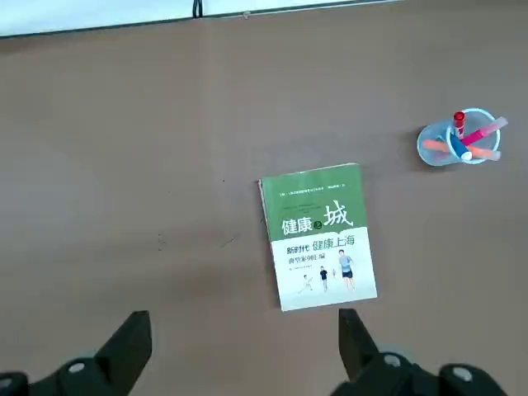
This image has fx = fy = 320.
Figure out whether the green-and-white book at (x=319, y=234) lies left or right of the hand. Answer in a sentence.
To center on the green-and-white book at (x=319, y=234), the arm must translate right.
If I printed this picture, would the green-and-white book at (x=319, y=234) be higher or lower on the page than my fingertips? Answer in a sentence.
In the picture, the green-and-white book at (x=319, y=234) appears higher than the fingertips.
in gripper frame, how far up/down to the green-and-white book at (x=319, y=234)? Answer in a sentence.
The gripper's vertical error to the green-and-white book at (x=319, y=234), expressed in its own frame, is 5.4 cm down.
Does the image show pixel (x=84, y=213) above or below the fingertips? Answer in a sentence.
Pixel (x=84, y=213) appears above the fingertips in the image.
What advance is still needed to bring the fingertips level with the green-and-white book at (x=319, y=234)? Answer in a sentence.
Ignoring sideways offset, the green-and-white book at (x=319, y=234) is ahead of the fingertips along the gripper's axis by 40.4 cm.
